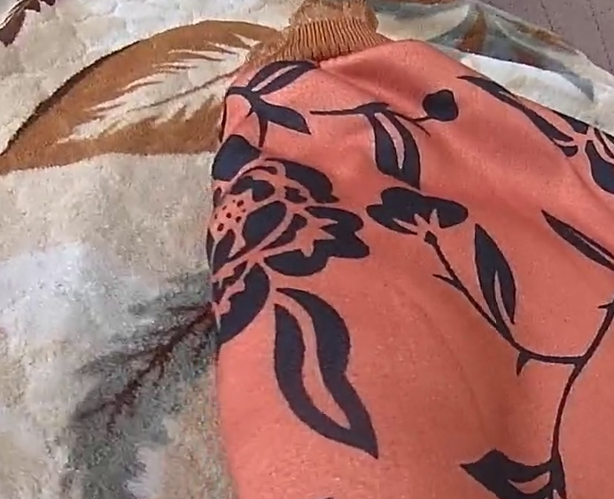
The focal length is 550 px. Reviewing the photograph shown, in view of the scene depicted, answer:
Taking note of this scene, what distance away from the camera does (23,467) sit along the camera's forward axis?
0.127m

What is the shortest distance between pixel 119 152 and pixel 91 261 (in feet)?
0.171

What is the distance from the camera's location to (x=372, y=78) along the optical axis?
0.548ft

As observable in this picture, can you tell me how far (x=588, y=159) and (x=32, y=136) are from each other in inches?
8.51

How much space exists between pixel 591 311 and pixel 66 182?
0.599 ft

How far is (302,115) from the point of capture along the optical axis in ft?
0.523

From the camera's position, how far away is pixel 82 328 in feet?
0.511

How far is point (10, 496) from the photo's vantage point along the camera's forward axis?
121 millimetres

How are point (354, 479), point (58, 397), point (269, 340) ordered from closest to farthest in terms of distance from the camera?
point (354, 479), point (269, 340), point (58, 397)

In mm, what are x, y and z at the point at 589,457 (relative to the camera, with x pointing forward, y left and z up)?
(109, -67, -48)

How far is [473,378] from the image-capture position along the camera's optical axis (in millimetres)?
109

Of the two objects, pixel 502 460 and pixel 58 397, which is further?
pixel 58 397

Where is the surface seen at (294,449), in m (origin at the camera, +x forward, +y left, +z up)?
(0.095, 0.003, -0.036)

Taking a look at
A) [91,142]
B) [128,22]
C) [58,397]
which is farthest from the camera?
[128,22]

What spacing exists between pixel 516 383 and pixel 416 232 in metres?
0.045

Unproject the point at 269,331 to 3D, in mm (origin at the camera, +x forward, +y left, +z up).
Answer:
(111, 8, -17)

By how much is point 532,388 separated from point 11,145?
0.210 meters

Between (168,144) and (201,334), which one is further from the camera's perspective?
(168,144)

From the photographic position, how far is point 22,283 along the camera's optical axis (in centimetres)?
16.3

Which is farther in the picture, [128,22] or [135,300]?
[128,22]

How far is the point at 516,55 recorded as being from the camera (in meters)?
0.293

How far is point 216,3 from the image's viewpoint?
284 mm

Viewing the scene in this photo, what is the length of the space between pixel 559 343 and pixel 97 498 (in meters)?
0.128
